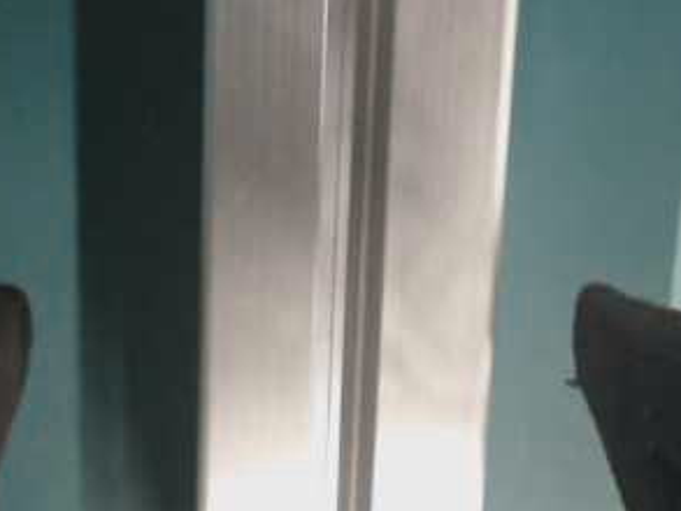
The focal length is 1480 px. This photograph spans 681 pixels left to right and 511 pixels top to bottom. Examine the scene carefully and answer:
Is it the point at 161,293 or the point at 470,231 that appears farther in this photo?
the point at 161,293

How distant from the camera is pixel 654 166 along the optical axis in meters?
0.190

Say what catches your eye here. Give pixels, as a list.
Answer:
- long grooved silver aluminium rail [363, 210]

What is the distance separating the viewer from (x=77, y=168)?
19.3cm

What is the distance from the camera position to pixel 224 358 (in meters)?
0.162

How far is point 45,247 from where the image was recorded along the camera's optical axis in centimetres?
19.6

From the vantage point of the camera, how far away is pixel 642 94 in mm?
188

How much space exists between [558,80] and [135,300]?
6.3cm

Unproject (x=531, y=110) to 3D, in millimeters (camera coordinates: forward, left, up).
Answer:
(188, -24, 18)

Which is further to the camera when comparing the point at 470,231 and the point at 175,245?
the point at 175,245

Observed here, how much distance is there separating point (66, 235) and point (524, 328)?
6.2 centimetres

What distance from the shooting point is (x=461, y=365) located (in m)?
0.162

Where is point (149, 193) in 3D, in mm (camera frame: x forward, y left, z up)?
(194, 25, 8)

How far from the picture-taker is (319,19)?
15.4 centimetres

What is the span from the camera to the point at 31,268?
7.75 inches

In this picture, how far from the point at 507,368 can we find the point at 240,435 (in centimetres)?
4.8

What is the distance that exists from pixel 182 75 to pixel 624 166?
0.058 metres
